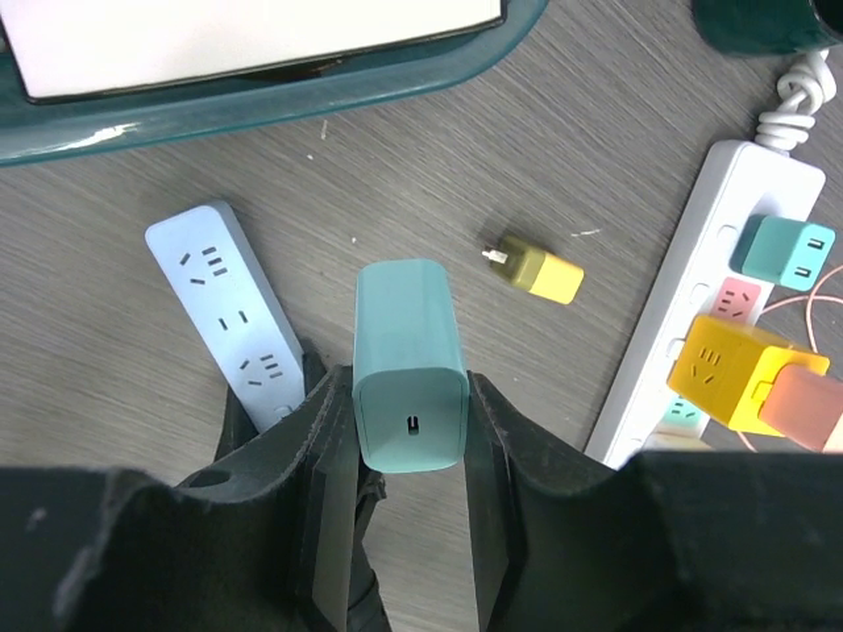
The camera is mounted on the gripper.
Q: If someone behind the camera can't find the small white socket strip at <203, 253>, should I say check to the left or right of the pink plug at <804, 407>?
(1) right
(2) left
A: (2) left
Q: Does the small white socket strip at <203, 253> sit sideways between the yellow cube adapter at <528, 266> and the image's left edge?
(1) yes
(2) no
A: (1) yes
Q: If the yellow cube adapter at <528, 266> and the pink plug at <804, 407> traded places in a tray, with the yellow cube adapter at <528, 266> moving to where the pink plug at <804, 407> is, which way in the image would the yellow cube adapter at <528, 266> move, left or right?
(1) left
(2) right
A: (2) right
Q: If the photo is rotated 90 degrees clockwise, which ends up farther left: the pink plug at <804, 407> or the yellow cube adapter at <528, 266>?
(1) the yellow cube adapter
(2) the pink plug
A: (2) the pink plug
